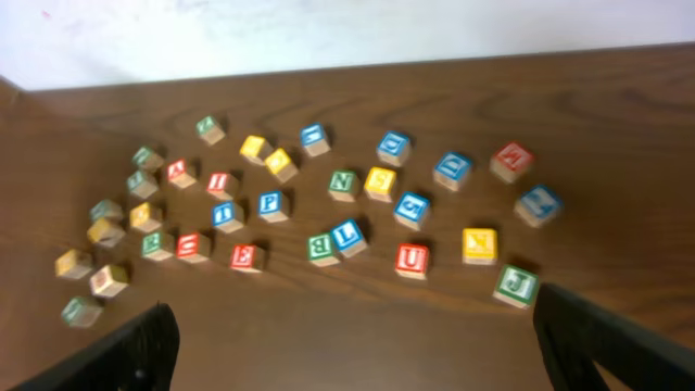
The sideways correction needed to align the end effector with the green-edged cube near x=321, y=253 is 2.7 cm left.
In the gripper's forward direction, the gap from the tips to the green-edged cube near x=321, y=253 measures 27.0 cm.
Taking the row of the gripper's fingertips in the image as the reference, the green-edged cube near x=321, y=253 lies above it.
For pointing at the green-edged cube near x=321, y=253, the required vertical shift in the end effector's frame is down.
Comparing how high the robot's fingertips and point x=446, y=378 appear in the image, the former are higher.
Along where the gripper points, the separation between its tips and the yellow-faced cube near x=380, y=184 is 31.7 cm.
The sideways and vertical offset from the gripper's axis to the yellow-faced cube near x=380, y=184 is 4.2 cm right and 9.3 cm down.
